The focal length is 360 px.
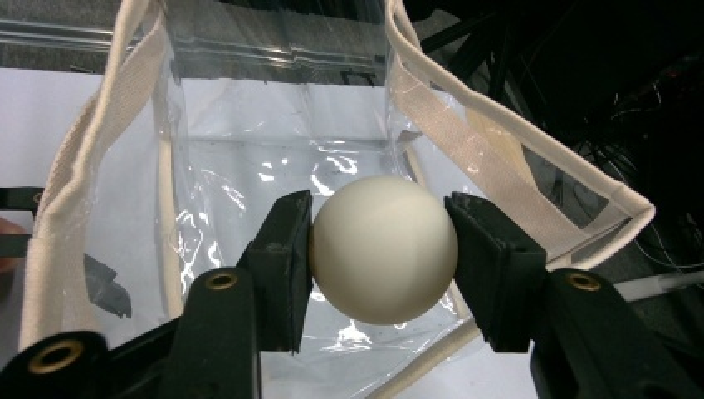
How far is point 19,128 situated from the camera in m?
0.28

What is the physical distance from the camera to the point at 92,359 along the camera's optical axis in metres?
0.05

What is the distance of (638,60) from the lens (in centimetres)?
113.2

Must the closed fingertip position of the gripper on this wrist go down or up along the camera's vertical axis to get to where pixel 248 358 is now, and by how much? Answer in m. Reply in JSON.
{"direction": "down", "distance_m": 0.016}

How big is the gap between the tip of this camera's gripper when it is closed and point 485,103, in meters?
0.11

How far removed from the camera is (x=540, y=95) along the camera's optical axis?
1.40 meters

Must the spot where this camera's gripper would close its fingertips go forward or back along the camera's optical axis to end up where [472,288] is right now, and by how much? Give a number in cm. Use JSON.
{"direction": "back", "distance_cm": 2.8}

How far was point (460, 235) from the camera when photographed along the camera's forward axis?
0.09 metres

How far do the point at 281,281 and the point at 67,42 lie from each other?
4.599 feet

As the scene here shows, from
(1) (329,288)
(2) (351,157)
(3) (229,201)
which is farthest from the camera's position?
(2) (351,157)

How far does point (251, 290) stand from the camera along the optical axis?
6.6 centimetres

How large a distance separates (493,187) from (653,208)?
0.09m

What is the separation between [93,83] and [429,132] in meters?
0.29

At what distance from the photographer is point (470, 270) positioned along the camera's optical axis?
0.08 meters

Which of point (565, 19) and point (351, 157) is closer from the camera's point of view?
point (351, 157)

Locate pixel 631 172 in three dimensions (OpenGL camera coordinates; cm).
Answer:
(118.4, 11.4, -151.2)

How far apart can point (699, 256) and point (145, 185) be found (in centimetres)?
183.5

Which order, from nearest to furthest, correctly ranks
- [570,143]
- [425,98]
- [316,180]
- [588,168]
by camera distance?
[588,168], [425,98], [316,180], [570,143]

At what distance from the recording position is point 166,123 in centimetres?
29.4

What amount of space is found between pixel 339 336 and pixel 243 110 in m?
0.23

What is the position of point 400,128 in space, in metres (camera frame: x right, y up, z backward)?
(0.047, 0.067, -0.346)

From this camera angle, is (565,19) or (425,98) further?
(565,19)

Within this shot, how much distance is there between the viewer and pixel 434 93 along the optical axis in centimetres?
24.8

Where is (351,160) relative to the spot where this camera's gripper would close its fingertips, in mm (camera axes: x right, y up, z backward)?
(-9, 46, -256)

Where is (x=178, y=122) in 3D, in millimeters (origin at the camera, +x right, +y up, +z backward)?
(-148, 66, -309)

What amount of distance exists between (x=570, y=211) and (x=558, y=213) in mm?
1339
